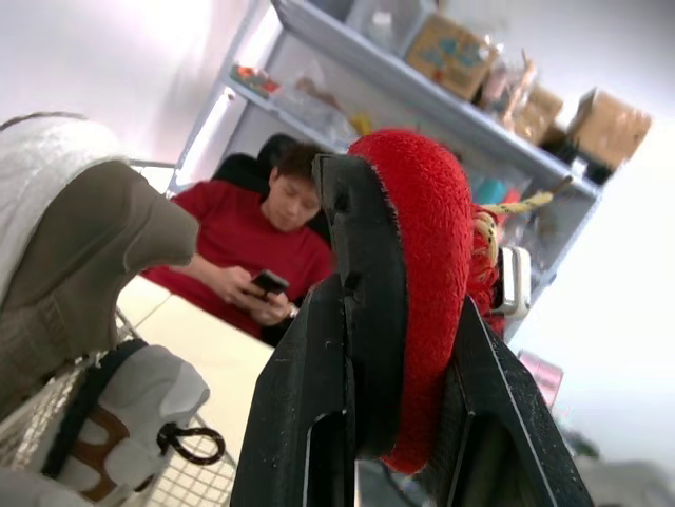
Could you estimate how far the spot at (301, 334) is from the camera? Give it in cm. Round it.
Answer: I'd estimate 7 centimetres.
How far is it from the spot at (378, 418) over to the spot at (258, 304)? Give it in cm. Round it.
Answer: I'd say 97 centimetres.
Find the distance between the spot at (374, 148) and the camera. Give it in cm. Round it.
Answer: Maybe 8 centimetres.
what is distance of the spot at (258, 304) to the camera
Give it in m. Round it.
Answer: I'd say 1.01 metres.
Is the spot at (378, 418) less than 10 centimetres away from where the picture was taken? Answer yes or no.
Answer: yes
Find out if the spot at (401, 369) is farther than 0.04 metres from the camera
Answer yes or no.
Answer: yes
